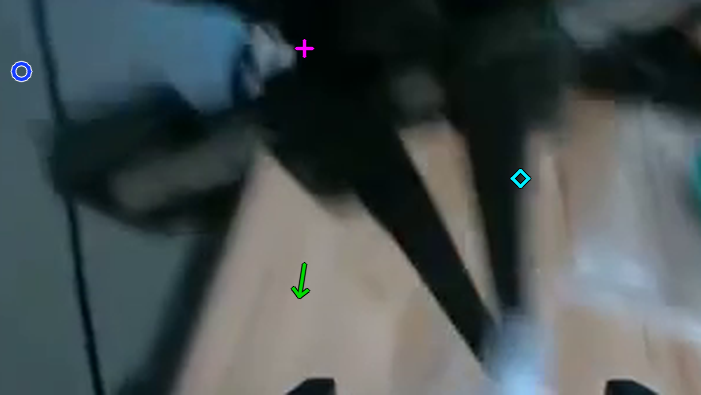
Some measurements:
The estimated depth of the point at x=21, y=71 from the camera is 63.9 in.
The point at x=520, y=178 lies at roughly 7.0 in from the camera.
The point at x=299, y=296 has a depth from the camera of 16.0 in.
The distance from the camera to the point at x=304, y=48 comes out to 7.3 in.
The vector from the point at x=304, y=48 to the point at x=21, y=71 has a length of 62.8 in.
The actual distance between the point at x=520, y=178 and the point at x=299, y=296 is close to 9.7 in.
